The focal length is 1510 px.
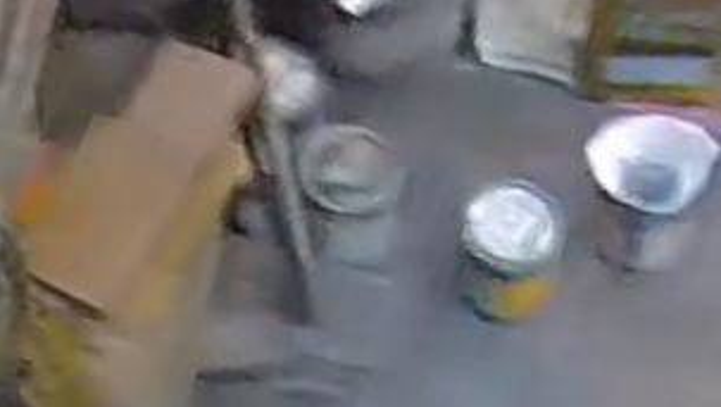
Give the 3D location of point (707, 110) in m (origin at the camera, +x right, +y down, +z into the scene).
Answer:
(0.376, -0.101, 1.615)

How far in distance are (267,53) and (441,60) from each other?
225 millimetres

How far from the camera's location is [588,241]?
1481 mm

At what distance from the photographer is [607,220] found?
147.5 cm

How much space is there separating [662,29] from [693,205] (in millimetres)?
193

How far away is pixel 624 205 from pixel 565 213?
6.3cm

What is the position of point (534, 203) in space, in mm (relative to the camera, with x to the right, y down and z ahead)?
(167, 0, 1452)

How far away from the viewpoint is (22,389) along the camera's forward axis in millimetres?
873

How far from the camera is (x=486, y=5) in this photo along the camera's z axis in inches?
68.39

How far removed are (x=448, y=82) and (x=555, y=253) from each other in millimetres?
315

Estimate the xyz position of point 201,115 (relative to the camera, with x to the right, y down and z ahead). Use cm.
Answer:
(-11.7, -6.5, 113.6)

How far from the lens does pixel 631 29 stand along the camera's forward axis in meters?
1.55

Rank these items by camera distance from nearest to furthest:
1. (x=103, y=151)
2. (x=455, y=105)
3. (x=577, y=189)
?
(x=103, y=151) → (x=577, y=189) → (x=455, y=105)

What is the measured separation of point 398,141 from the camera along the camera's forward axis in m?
1.63

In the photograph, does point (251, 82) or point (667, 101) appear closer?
point (251, 82)

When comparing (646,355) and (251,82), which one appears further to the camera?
(646,355)

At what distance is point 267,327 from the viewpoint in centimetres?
138.2

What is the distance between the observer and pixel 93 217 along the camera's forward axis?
1.15 metres

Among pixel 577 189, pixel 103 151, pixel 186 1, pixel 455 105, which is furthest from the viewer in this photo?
pixel 455 105

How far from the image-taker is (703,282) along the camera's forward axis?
4.915 feet

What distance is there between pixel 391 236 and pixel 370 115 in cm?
14.6

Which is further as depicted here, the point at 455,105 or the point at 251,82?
the point at 455,105

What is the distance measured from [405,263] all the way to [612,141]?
0.816 ft
